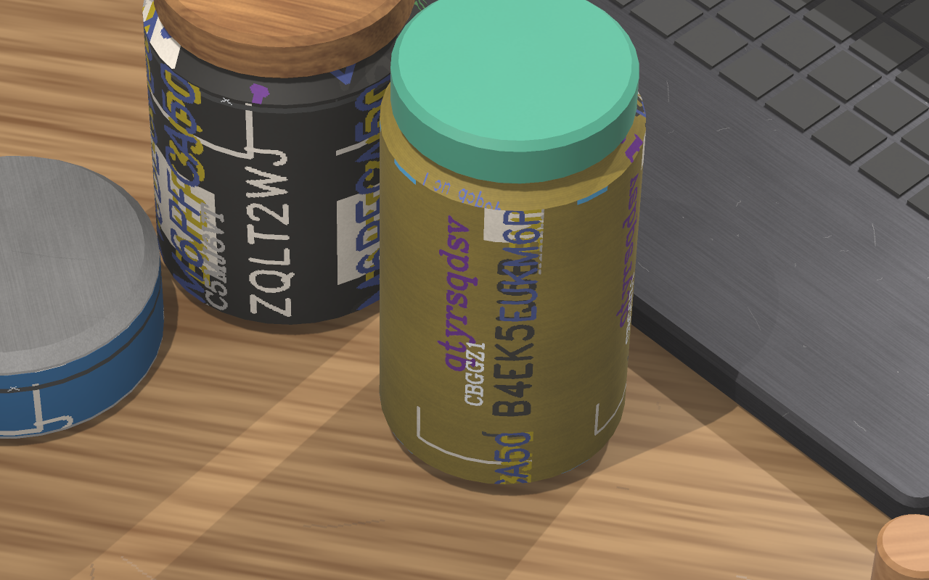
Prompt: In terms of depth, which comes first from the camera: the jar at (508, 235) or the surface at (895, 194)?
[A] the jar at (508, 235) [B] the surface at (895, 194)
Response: [A]

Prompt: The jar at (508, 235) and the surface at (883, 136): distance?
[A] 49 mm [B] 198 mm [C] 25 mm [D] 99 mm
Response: [B]

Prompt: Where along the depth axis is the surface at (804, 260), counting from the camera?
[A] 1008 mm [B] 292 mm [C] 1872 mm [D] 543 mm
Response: [A]

